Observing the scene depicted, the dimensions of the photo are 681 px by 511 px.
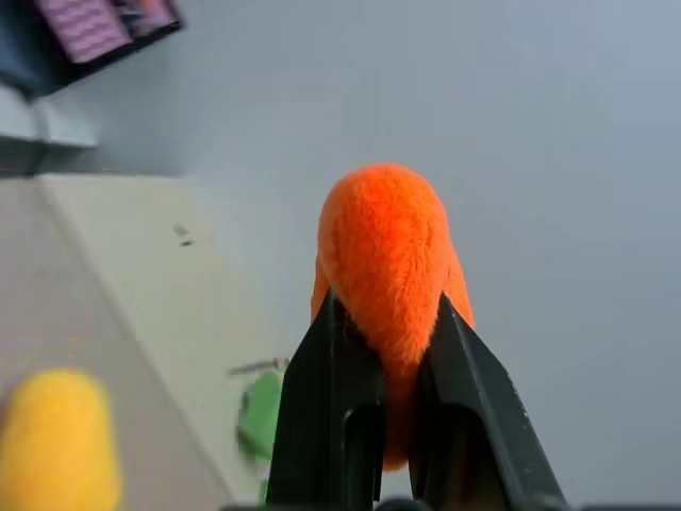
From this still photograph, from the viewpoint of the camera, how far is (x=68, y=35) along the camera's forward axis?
61.5 centimetres

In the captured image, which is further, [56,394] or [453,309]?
[56,394]

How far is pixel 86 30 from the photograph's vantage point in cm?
61.7

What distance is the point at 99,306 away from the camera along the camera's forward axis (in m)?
0.373

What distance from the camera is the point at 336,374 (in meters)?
0.061

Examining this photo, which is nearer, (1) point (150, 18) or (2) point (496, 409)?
(2) point (496, 409)

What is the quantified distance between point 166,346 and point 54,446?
0.225 meters

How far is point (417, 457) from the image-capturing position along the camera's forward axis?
0.068m

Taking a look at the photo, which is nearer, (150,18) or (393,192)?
(393,192)

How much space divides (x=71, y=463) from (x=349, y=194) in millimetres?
239

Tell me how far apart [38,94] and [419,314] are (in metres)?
0.735

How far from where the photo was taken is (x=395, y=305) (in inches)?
2.56

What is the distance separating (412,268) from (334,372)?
2.0cm

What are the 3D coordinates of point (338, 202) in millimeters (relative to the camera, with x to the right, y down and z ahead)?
(0, -10, 75)

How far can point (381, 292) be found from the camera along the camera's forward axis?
6.6 centimetres

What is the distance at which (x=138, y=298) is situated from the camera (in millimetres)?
435

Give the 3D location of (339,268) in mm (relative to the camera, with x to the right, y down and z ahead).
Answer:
(0, 2, 71)
